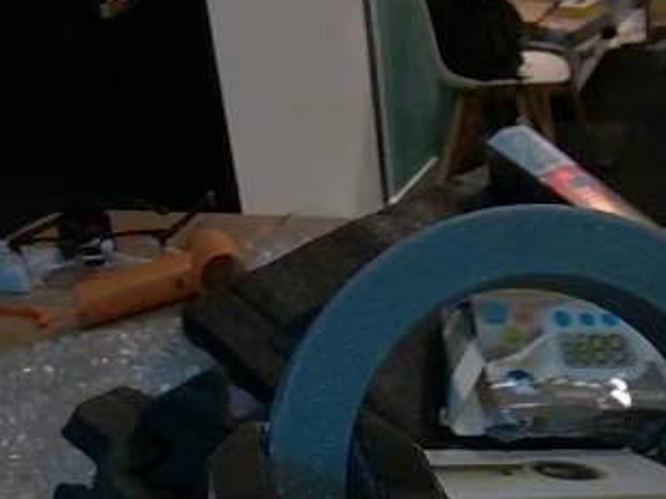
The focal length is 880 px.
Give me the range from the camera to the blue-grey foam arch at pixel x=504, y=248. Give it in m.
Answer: Approximately 0.106 m.
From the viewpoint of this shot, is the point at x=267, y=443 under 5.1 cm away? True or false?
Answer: False.
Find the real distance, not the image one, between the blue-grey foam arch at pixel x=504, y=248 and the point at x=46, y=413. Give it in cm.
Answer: I get 29.5 cm.
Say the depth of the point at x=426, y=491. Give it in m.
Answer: About 0.087 m.
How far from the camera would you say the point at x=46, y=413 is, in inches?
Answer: Approximately 14.1 in.
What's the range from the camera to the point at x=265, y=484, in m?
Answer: It's about 0.086 m away.
